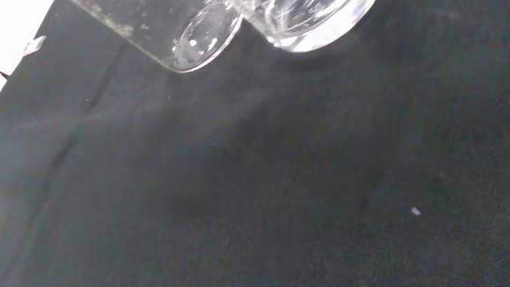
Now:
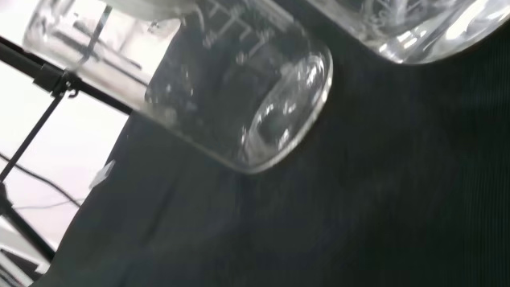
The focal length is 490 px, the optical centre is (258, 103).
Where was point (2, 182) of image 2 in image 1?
out of view
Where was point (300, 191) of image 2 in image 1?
[212, 90]
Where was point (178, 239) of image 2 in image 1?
[117, 112]
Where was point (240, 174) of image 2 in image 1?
[170, 71]
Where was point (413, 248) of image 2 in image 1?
[272, 132]
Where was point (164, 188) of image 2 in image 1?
[102, 70]
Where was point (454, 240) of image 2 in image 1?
[292, 129]
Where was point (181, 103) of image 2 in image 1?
[131, 18]
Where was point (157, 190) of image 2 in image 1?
[95, 70]
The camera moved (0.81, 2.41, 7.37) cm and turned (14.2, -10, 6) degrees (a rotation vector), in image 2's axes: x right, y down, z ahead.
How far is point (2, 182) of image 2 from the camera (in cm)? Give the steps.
In image 1: out of view, so can't triangulate
Estimated depth: about 69.1 cm
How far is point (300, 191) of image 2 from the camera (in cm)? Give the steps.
In image 1: (212, 90)
Lens distortion: small
Corrected for the turn = (212, 90) rotated by (-14.2, 10, -6) degrees = (303, 214)
Parallax in y = 214 - 191 = 23 px
Pixels from centre = 214 - 103 = 111 px
Depth = (focal length * move down - pixels from centre * move ahead) / parallax = (490 * 2.41 - 111 * 7.37) / 23 = (1180.9 - 818.07) / 23 = 362.83 / 23 = 15.8 cm
